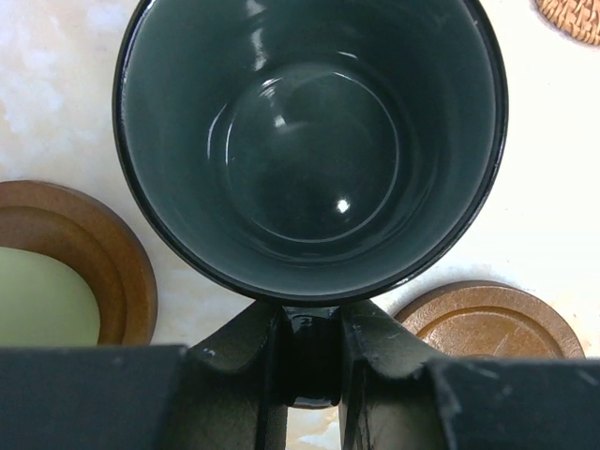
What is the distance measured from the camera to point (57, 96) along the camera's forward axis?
7.31 inches

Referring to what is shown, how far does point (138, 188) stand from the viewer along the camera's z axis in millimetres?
93

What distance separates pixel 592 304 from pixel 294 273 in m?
0.171

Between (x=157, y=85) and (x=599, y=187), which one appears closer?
(x=157, y=85)

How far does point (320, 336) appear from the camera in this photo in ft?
0.352

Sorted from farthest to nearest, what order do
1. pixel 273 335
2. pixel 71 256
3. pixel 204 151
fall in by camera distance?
pixel 71 256, pixel 204 151, pixel 273 335

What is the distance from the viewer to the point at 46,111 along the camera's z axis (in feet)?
0.610

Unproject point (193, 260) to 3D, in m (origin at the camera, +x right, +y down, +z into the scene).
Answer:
(-0.024, 0.008, 0.093)

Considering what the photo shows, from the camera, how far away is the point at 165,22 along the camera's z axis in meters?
0.101

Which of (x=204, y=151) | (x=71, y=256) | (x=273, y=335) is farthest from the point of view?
(x=71, y=256)

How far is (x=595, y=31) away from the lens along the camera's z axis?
183 mm

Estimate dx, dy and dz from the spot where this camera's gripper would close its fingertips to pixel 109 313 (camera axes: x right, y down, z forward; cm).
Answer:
(-9.1, 2.0, 3.4)

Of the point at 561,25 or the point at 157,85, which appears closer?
the point at 157,85

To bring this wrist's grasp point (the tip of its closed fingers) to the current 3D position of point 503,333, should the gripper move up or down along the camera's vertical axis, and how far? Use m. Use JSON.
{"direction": "down", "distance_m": 0.032}

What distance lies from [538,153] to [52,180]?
9.06 inches

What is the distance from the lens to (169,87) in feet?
0.361

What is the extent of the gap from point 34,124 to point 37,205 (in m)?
0.039

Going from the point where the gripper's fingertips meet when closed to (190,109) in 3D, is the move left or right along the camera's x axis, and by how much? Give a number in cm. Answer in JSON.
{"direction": "left", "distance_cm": 3.8}

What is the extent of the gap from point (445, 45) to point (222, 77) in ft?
0.221

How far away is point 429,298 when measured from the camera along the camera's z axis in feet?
0.617

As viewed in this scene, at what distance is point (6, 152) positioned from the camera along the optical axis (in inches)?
7.36

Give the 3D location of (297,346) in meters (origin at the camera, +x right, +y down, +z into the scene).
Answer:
(-0.001, 0.033, 0.108)

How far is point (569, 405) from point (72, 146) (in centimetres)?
20.6

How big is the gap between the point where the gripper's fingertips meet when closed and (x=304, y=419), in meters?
0.091

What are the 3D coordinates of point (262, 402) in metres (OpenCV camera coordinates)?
(-0.007, 0.035, 0.081)

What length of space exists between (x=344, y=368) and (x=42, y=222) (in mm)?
152

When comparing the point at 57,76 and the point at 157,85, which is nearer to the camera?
the point at 157,85
